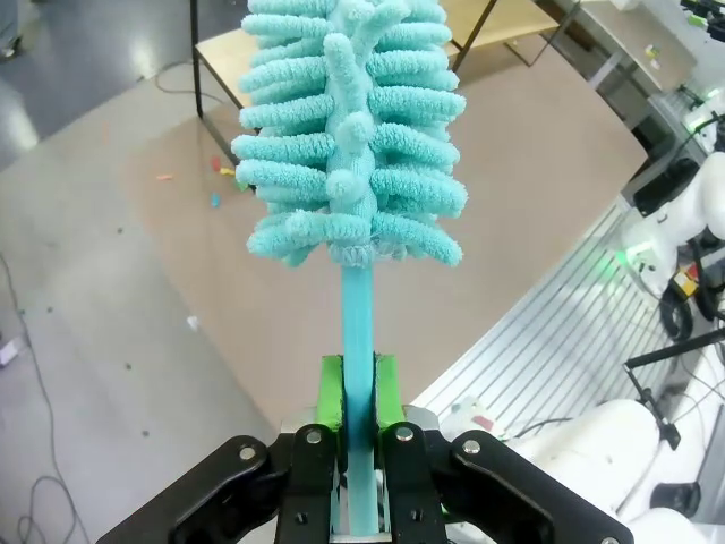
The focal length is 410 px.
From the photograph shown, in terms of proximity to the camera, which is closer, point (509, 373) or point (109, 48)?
point (509, 373)

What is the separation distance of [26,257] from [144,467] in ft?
2.991

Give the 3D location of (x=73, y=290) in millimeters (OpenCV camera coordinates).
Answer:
(-1060, 0, 1194)

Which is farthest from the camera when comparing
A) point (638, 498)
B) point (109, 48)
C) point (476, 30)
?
point (109, 48)

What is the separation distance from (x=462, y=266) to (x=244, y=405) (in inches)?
35.05

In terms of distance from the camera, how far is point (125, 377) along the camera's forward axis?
1167 mm

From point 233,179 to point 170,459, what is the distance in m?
0.972

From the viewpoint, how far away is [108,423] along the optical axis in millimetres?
1110

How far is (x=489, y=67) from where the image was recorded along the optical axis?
0.879 m

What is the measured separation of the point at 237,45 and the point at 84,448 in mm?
1294

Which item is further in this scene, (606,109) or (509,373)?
(606,109)

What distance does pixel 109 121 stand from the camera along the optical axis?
1.415 m

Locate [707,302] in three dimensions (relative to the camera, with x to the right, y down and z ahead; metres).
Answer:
(0.987, 0.033, 0.909)

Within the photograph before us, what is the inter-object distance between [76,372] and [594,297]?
158.6 centimetres

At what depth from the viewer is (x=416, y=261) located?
0.664m

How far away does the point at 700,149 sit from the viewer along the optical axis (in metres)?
1.354

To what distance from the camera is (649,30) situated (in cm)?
156.3

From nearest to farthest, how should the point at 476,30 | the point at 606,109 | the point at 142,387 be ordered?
the point at 476,30, the point at 606,109, the point at 142,387

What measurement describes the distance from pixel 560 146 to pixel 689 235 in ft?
1.366

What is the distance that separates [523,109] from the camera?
85.4cm

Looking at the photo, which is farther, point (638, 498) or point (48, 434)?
point (48, 434)

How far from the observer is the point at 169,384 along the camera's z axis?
1.199 m

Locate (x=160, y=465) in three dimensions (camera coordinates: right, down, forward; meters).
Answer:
(-0.675, 0.561, 1.116)
